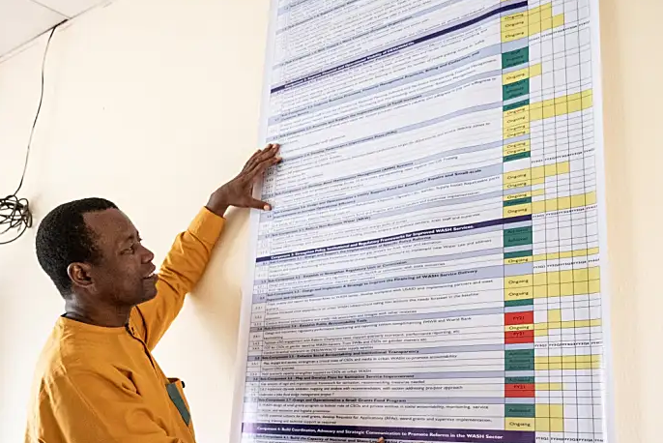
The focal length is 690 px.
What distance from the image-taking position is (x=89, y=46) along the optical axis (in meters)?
2.51

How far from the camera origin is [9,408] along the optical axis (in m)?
2.26

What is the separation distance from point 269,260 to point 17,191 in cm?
146

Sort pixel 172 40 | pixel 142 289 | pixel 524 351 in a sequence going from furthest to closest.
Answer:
pixel 172 40
pixel 142 289
pixel 524 351

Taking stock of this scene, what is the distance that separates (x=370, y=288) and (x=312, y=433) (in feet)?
1.05

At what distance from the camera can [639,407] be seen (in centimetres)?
102

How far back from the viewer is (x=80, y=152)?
237cm

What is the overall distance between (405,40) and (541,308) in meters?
0.68

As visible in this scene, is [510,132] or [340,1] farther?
[340,1]

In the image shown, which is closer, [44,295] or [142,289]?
[142,289]

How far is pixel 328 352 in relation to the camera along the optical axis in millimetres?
1424

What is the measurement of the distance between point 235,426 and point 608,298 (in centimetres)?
86

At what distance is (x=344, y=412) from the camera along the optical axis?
4.45 feet

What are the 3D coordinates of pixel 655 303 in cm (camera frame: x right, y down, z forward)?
(50, 13, 104)

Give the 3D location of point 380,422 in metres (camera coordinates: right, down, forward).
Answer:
(0.09, 0.38, 1.29)

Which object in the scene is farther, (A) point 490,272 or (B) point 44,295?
(B) point 44,295

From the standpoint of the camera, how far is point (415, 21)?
1.51 meters

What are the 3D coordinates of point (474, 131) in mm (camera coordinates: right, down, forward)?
(273, -172, 1324)

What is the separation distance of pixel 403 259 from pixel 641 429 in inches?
21.0

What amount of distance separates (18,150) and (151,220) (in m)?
1.04

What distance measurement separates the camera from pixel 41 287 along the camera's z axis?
2303 millimetres

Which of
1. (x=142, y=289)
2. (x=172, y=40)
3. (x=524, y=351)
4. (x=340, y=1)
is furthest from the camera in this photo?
(x=172, y=40)

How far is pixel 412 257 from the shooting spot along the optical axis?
134cm
